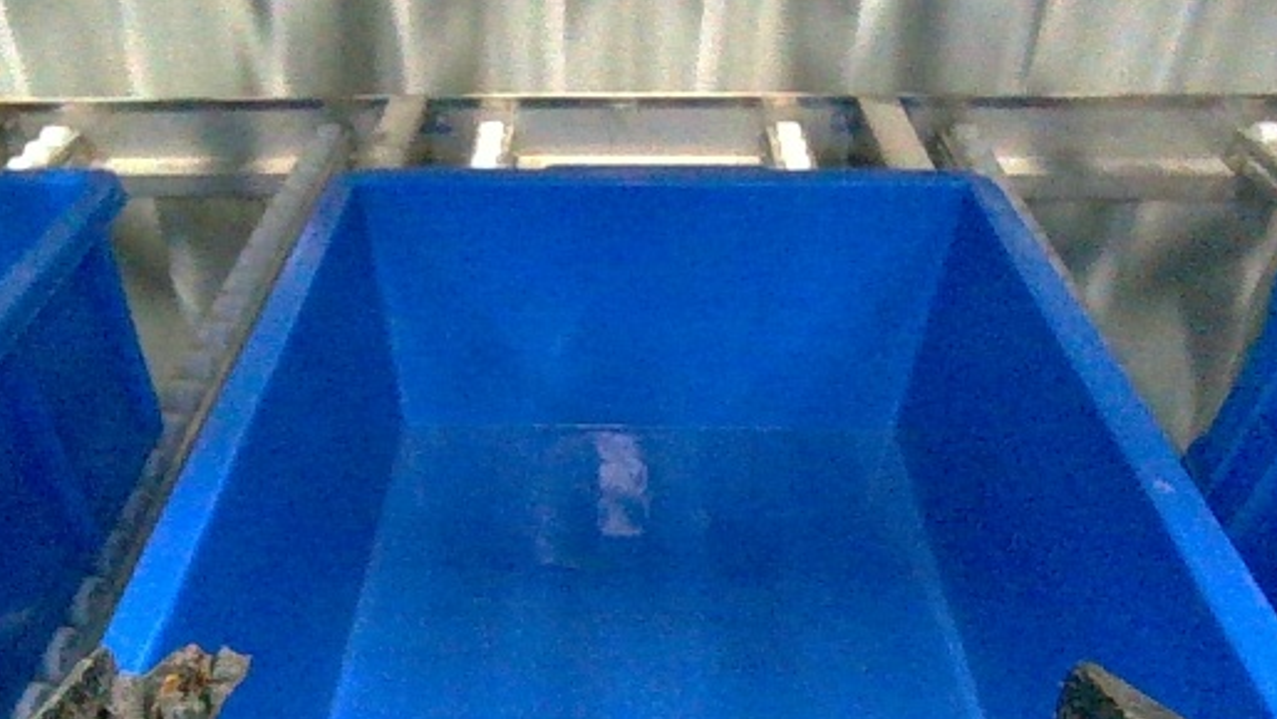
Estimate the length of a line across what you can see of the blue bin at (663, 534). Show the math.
Physical size ≈ 36.0 cm
Edges: (120, 609), (1268, 609)
Size in pixels = 1268 - 120 = 1148 px
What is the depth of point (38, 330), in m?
0.495
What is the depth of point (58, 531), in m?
0.512
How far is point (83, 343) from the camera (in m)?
0.542
